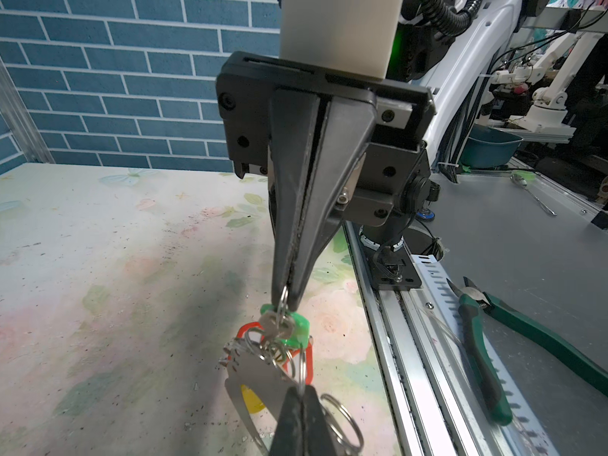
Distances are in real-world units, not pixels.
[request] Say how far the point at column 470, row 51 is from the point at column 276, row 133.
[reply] approximately 33.9 cm
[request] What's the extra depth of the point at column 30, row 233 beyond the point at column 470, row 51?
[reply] approximately 7.3 cm
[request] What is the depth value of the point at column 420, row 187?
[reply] approximately 33.0 cm
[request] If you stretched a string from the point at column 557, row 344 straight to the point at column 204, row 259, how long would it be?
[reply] approximately 44.7 cm
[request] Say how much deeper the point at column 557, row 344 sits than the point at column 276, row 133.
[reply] approximately 17.4 cm
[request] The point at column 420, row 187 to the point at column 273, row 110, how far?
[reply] approximately 27.1 cm
